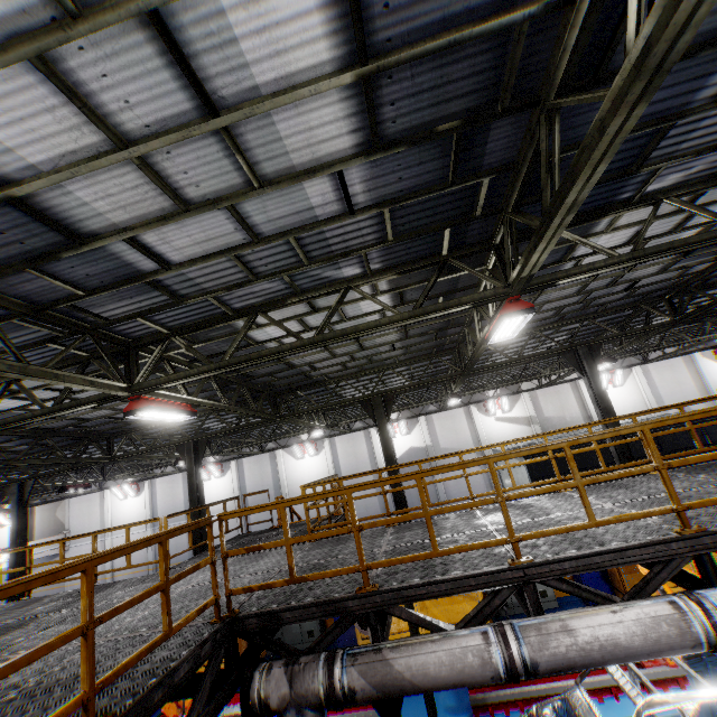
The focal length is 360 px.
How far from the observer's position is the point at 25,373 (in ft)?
17.1

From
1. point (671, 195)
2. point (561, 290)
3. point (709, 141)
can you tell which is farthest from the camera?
point (561, 290)

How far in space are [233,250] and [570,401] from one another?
92.7ft

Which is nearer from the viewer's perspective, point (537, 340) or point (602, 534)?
point (602, 534)

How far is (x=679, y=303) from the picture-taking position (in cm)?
1248

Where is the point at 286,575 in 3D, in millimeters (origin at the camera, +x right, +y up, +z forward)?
(-1276, -3827, 6328)

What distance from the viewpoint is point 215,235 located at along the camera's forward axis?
4965 mm

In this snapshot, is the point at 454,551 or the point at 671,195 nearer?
the point at 454,551

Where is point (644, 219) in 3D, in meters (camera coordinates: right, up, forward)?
(5.74, 2.80, 7.19)

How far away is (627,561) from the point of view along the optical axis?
14.0 ft

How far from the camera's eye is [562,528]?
4531mm

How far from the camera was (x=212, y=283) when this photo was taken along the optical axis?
6.09 meters

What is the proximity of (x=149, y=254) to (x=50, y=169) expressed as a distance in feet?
4.83

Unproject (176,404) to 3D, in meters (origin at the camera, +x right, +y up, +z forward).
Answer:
(-4.19, -1.07, 8.25)

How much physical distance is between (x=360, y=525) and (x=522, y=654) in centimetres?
222

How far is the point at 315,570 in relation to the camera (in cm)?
620

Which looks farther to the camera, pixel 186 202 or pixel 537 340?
pixel 537 340

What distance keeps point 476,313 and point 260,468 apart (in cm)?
2517

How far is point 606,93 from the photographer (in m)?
2.92

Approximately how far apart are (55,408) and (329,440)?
22.8 metres

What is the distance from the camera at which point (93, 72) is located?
284 cm

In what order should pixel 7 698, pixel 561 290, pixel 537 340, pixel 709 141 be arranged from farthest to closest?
pixel 537 340, pixel 561 290, pixel 709 141, pixel 7 698

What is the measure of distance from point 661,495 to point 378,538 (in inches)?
203
